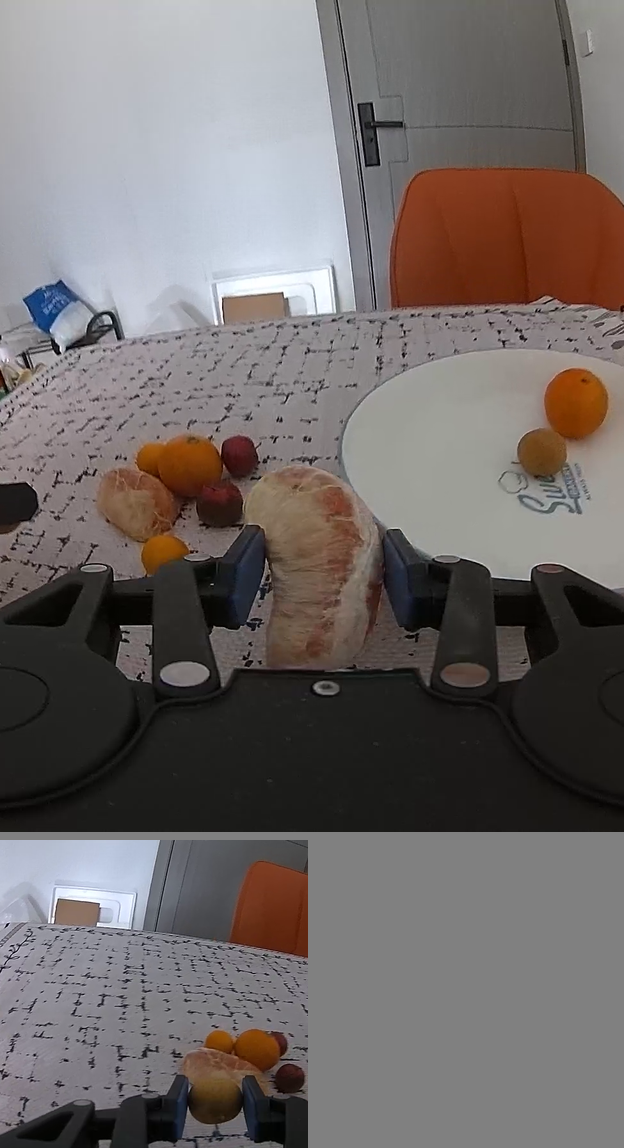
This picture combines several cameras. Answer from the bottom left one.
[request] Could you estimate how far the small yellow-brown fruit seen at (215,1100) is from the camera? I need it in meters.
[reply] 0.125 m
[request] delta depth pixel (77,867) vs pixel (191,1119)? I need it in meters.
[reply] 1.368 m
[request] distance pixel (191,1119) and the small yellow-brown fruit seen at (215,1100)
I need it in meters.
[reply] 0.087 m
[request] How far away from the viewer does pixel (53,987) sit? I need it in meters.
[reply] 0.322 m
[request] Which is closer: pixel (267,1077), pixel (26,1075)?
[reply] pixel (26,1075)
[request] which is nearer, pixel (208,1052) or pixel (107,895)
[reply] pixel (208,1052)
